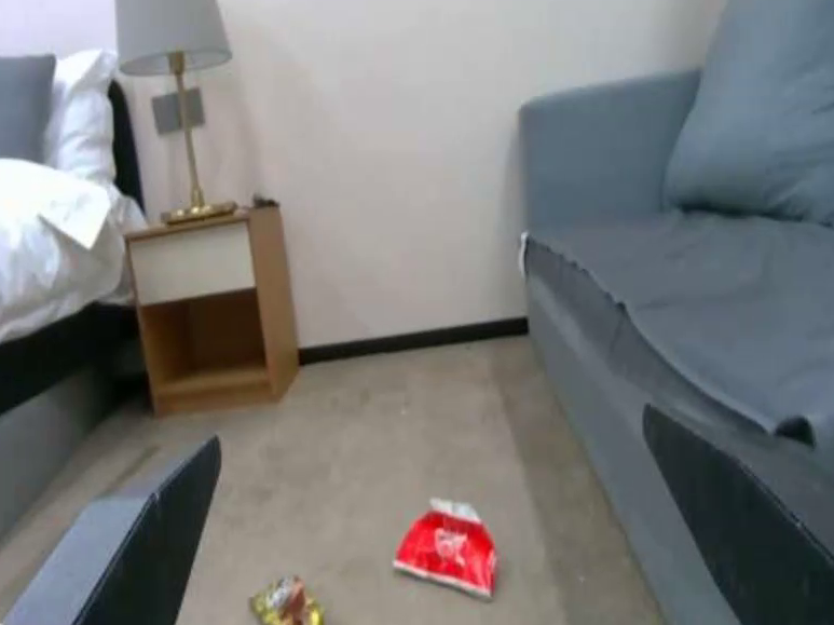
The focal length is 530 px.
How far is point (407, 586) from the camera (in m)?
0.81
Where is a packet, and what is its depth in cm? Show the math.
Location: (449, 549)
Opposite edges: (408, 529), (497, 559)
Apparent size = sqrt((497 - 408)**2 + (559 - 529)**2) = 94 px
Real size ~ 15.0 cm
Depth = focal length * real size / apparent size = 530 * 15.0 / 94 = 84.6 cm
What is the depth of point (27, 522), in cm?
118.6
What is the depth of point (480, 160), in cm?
175.6
